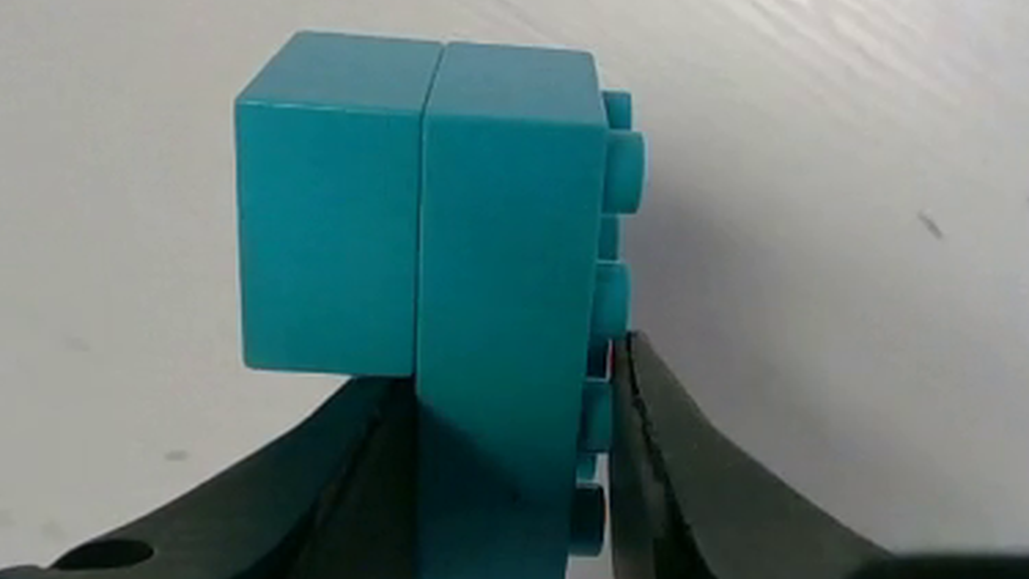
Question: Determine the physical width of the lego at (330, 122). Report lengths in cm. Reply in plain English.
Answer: Edge to edge, the lego at (330, 122) spans 1.8 centimetres.

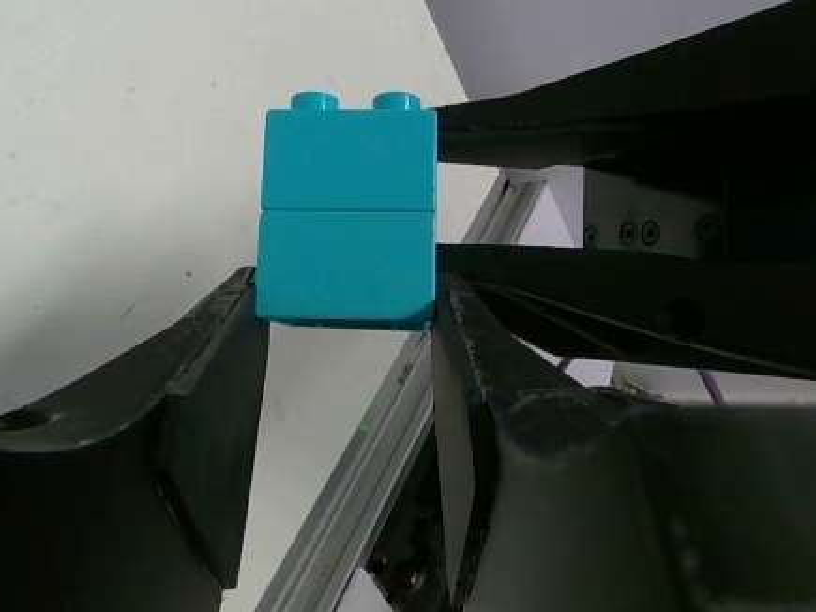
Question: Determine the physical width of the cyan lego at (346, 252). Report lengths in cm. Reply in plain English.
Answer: Edge to edge, the cyan lego at (346, 252) spans 3.1 centimetres.

